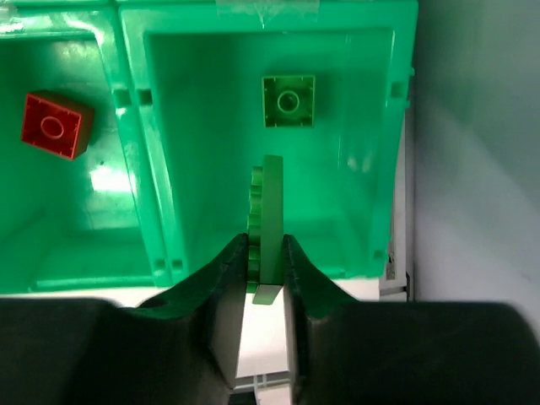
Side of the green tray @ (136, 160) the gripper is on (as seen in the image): right
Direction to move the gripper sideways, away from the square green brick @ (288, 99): left.
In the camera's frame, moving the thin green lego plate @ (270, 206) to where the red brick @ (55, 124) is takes 134 mm left, 50 mm up and 56 mm forward.
